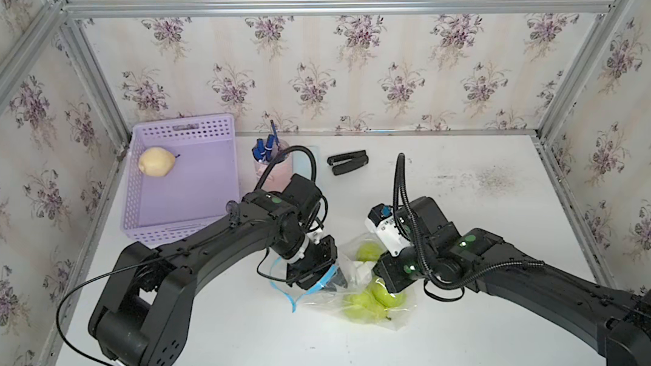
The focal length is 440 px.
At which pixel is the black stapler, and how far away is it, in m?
(348, 161), 1.137 m
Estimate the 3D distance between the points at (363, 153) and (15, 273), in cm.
79.4
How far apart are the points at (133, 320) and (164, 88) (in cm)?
79.8
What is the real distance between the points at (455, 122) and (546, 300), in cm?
80.4
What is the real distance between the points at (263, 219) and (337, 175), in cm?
53.1
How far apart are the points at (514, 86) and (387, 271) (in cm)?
69.8
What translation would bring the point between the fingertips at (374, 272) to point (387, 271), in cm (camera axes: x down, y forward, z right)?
-2.4, -10.5, 1.2
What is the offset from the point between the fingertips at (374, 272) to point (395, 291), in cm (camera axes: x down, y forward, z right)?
0.9, -11.0, 2.3
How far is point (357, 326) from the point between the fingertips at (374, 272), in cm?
11.4
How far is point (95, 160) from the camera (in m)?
1.134
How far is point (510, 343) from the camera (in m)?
0.867
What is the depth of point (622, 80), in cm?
99.2
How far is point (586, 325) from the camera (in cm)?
47.9
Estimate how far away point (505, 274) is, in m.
0.560
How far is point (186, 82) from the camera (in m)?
1.135
